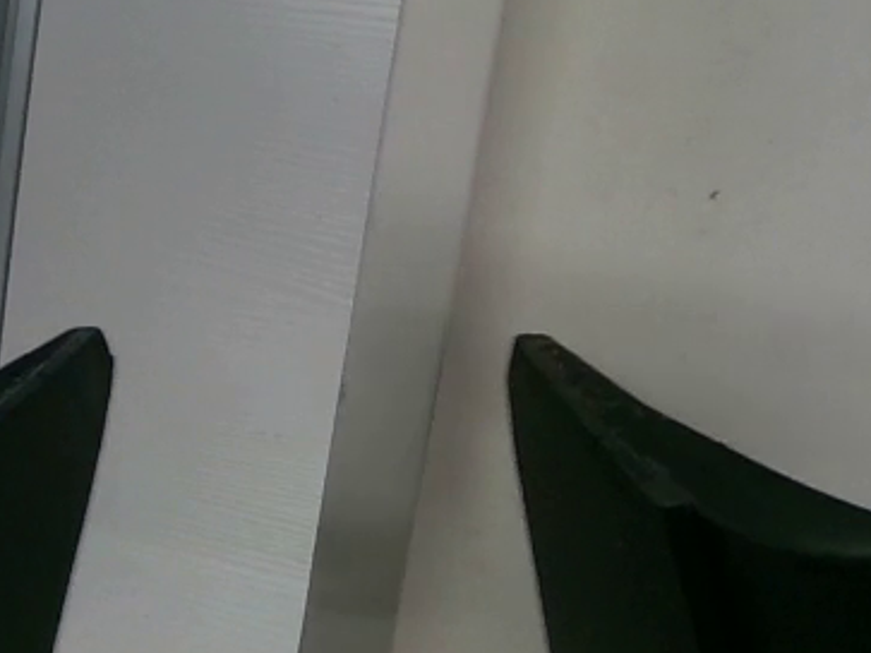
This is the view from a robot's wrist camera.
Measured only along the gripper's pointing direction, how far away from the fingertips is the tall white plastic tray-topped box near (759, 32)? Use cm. 4.8
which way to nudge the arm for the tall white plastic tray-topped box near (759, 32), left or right right
